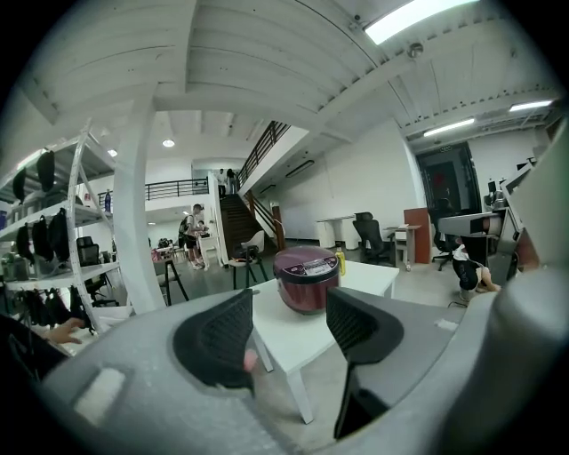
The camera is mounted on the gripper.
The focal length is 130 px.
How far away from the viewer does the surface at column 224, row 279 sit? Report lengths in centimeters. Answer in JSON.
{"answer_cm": 228.6}
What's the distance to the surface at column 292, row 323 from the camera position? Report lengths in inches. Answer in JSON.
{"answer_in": 17.1}
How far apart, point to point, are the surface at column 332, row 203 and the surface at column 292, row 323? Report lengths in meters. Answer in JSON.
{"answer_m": 3.454}
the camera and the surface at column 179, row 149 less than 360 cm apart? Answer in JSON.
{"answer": false}
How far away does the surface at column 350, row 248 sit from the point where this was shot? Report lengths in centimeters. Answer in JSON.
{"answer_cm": 279.9}
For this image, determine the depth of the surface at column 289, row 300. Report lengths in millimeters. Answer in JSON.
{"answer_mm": 451}
